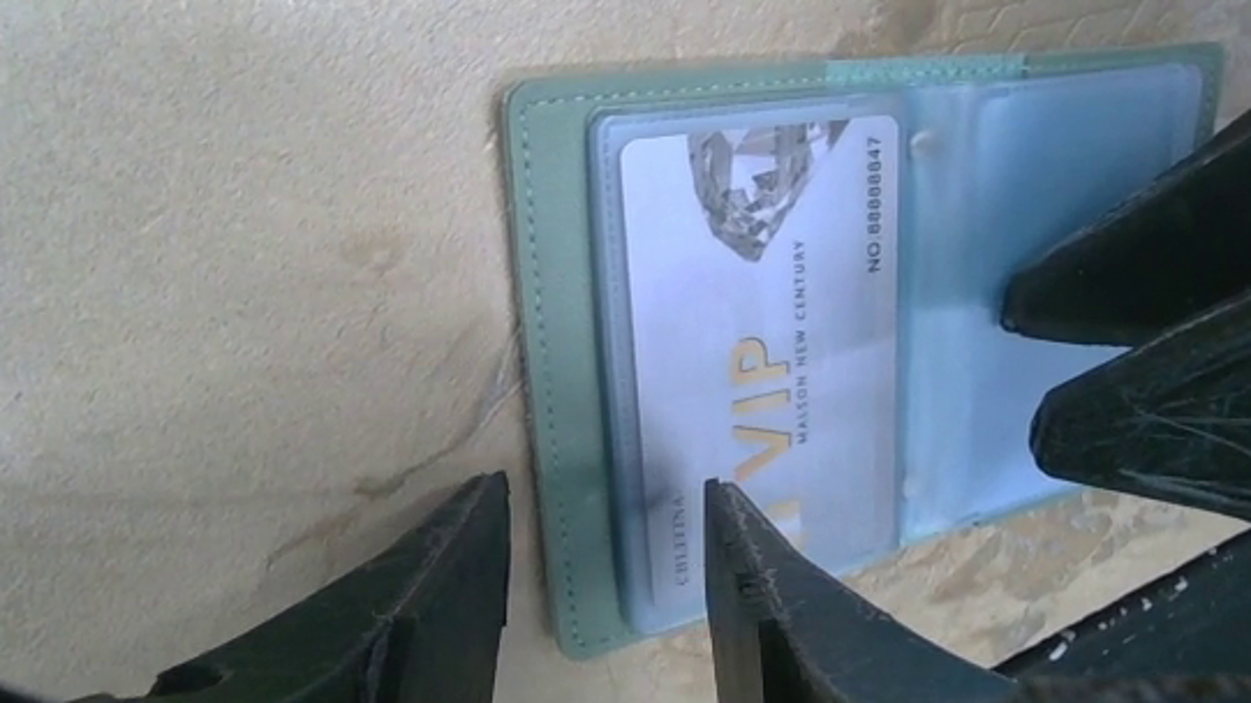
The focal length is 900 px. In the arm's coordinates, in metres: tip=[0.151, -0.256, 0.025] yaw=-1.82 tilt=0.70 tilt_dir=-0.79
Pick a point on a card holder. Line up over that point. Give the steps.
Card holder: at (1020, 146)
Where the gripper would land: (575, 469)
Offset right in the picture ≈ 0.090 m
Offset up in the picture ≈ 0.056 m
Picture right, in the arm's axes = (cos(yaw), sin(yaw)) = (cos(-1.82), sin(-1.82)) = (-0.247, -0.969)
Picture up, in the arm's axes = (-sin(yaw), cos(yaw)) = (0.969, -0.247)
Move = offset right * picture right + offset up * picture up = 0.090 * (-0.247, -0.969) + 0.056 * (0.969, -0.247) = (0.032, -0.101) m
Goal = tip + move = (0.151, -0.256) + (0.032, -0.101) = (0.183, -0.357) m
Distance to move = sqrt(0.032^2 + (-0.101)^2) = 0.106 m
Already lined up (within 0.02 m)? 0.106 >= 0.02, so no
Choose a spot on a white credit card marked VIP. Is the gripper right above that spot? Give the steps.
White credit card marked VIP: at (759, 232)
Where the gripper would land: (575, 469)
Offset right in the picture ≈ 0.031 m
Offset up in the picture ≈ 0.042 m
Picture right, in the arm's axes = (cos(yaw), sin(yaw)) = (cos(-1.82), sin(-1.82)) = (-0.247, -0.969)
Picture up, in the arm's axes = (-sin(yaw), cos(yaw)) = (0.969, -0.247)
Move = offset right * picture right + offset up * picture up = 0.031 * (-0.247, -0.969) + 0.042 * (0.969, -0.247) = (0.033, -0.040) m
Goal = tip + move = (0.151, -0.256) + (0.033, -0.040) = (0.184, -0.296) m
Distance to move = sqrt(0.033^2 + (-0.040)^2) = 0.052 m
Lined up (within 0.02 m)? 0.052 >= 0.02, so no
